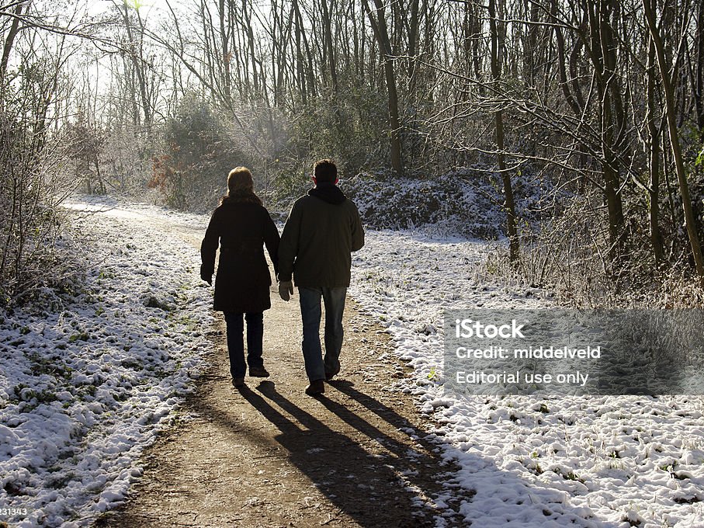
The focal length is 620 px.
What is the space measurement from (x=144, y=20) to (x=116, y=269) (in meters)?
36.6

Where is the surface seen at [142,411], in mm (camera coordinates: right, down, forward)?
(-1984, 1394, 5892)

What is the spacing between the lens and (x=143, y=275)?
36.4 ft

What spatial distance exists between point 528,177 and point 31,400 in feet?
62.2

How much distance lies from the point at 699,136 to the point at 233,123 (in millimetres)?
23302

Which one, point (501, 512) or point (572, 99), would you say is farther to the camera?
point (572, 99)

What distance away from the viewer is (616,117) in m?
10.1

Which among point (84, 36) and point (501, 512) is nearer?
point (501, 512)

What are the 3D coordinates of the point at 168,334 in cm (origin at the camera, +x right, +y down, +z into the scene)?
(-245, 94, 827)

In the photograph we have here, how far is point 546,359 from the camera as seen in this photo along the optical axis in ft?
23.0

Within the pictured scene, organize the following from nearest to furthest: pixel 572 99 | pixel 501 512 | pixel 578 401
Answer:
pixel 501 512 < pixel 578 401 < pixel 572 99

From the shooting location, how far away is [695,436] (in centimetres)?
497

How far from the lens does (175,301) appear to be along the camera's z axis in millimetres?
9999

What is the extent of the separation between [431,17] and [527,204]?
7.12m

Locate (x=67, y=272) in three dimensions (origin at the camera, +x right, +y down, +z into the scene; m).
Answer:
(-4.13, 0.13, 9.04)

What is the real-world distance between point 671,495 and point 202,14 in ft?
142

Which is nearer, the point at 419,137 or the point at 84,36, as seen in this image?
the point at 84,36

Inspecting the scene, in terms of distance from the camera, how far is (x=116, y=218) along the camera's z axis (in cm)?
1952

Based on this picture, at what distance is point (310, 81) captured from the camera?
2896 cm

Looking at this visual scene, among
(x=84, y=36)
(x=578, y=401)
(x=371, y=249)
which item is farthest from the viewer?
(x=371, y=249)

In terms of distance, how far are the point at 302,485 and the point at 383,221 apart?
17007mm

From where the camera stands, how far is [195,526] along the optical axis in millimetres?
3929

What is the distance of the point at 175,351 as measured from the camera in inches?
303
